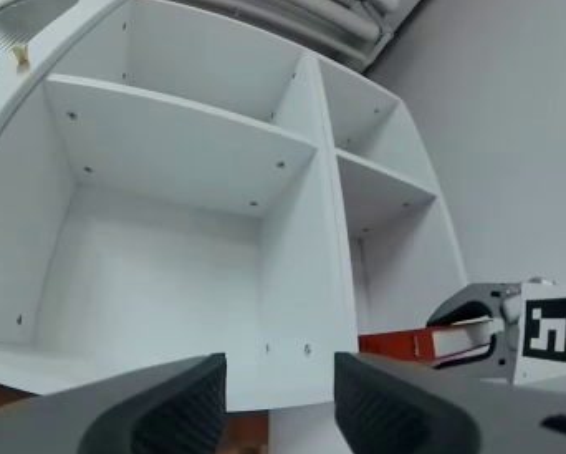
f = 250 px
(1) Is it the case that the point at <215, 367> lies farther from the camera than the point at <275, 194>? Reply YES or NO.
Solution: NO
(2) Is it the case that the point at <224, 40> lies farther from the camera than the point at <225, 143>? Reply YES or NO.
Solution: YES
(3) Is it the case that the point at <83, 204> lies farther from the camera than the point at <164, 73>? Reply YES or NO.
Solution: NO
